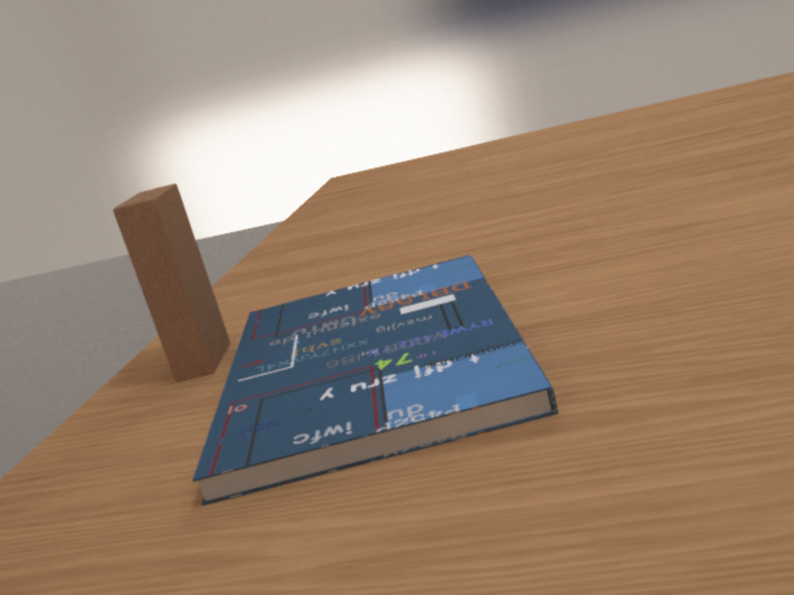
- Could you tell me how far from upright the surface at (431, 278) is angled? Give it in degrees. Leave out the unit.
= 90
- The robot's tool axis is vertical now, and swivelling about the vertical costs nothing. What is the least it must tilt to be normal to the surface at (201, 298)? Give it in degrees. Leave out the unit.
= 90
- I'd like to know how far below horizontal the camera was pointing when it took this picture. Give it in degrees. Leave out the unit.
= 17
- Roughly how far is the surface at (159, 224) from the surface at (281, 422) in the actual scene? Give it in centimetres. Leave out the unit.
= 16
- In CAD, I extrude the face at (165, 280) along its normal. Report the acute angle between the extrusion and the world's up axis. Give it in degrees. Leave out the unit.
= 90
